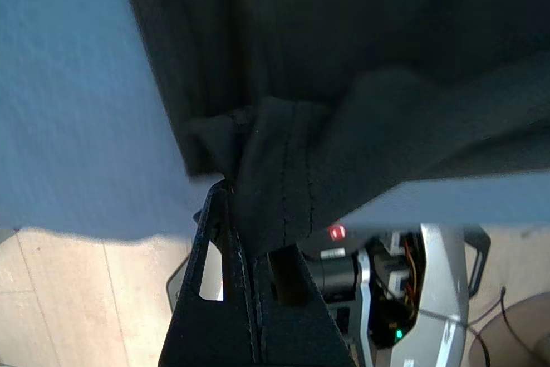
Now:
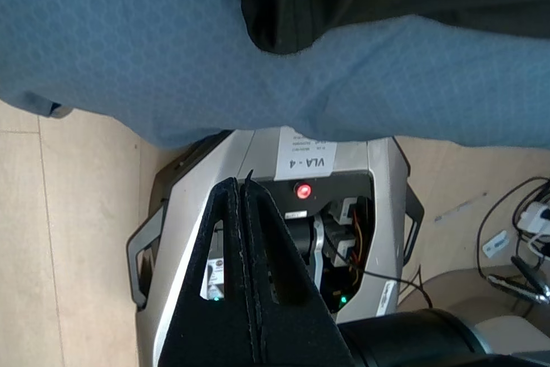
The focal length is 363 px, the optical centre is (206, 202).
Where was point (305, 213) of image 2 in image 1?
[343, 250]
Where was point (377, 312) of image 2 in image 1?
[440, 350]
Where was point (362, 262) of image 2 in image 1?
[417, 296]
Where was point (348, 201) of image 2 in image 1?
[397, 231]
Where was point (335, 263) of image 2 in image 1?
[388, 294]
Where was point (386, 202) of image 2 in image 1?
[435, 234]
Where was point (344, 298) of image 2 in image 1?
[399, 332]
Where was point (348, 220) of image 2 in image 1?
[400, 250]
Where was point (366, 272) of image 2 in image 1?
[421, 309]
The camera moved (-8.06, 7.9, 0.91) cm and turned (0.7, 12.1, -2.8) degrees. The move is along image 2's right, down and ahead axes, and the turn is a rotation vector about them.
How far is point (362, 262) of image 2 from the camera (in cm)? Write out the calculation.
Match in image 1: (417, 296)
Lens distortion: small
Corrected for the turn = (417, 296) rotated by (-0.7, -12.1, 2.8) degrees = (321, 300)
Shift in x = 321 - 362 = -41 px
Pixels from centre = 321 - 206 = 115 px
Depth = (focal length * move right - pixels from centre * move ahead) / shift = (363 * (-8.06) - 115 * 0.91) / (-41) = (-2925.78 - 104.65) / (-41) = -3030.43 / (-41) = 73.9 cm
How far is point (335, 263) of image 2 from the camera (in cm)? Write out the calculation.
Match in image 1: (388, 294)
Lens distortion: small
Corrected for the turn = (388, 294) rotated by (-0.7, -12.1, 2.8) degrees = (296, 298)
Shift in x = 296 - 335 = -39 px
Pixels from centre = 296 - 206 = 90 px
Depth = (focal length * move right - pixels from centre * move ahead) / shift = (363 * (-8.06) - 90 * 0.91) / (-39) = (-2925.78 - 81.9) / (-39) = -3007.68 / (-39) = 77.1 cm
